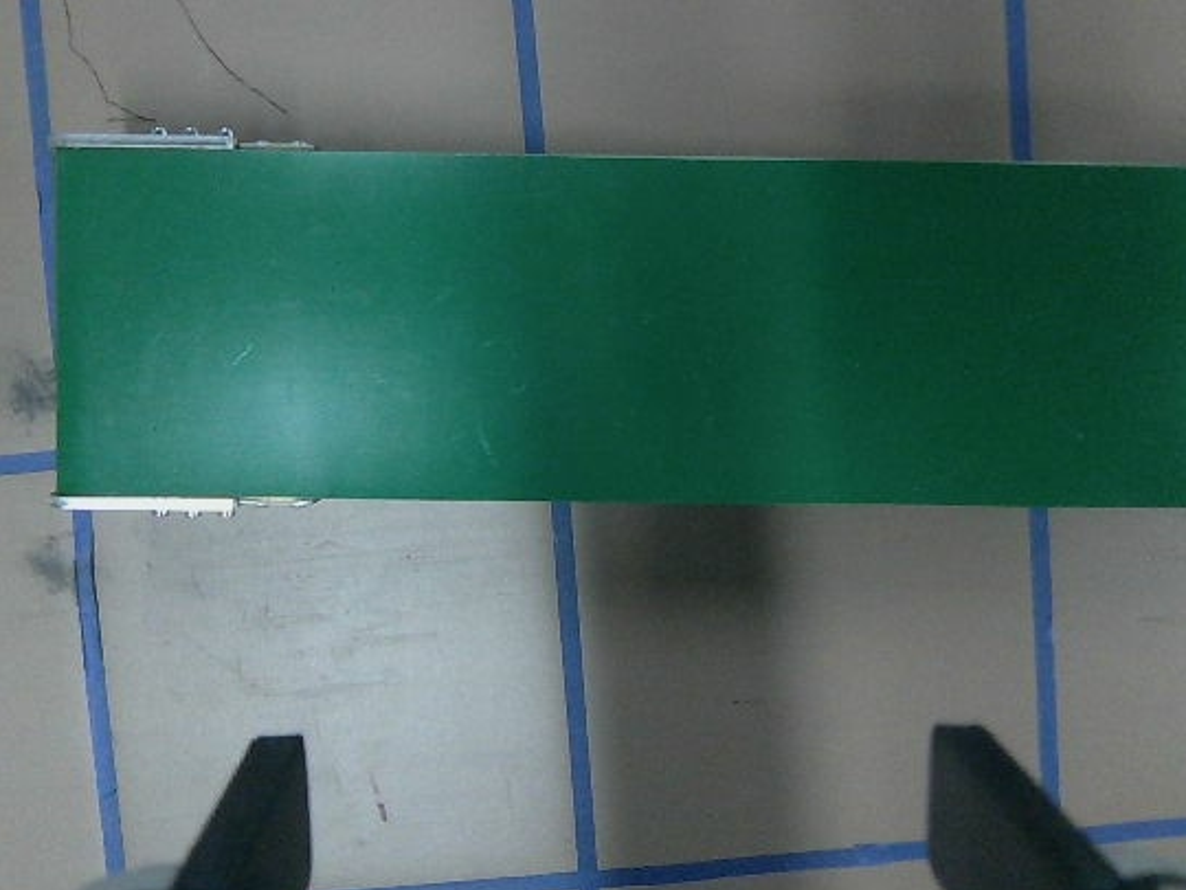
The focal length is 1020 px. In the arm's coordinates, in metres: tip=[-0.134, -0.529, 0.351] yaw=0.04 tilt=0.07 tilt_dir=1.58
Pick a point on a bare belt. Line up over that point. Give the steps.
Bare belt: pixel (635, 328)
Spot straight below the gripper: (559, 493)
Offset right in the picture ≈ 0.034 m
Offset up in the picture ≈ 0.072 m
Picture right, in the arm's axes = (cos(yaw), sin(yaw)) = (cos(0.04), sin(0.04)) = (0.999, 0.040)
Picture up, in the arm's axes = (-sin(yaw), cos(yaw)) = (-0.040, 0.999)
Move = offset right × picture right + offset up × picture up = 0.034 × (0.999, 0.040) + 0.072 × (-0.040, 0.999) = (0.031, 0.073) m
Goal = tip + move = (-0.134, -0.529) + (0.031, 0.073) = (-0.103, -0.456) m
Distance to move = √(0.031² + 0.073²) = 0.079 m
Lined up to begin with (within 0.02 m)? 0.079 ≥ 0.02, so no
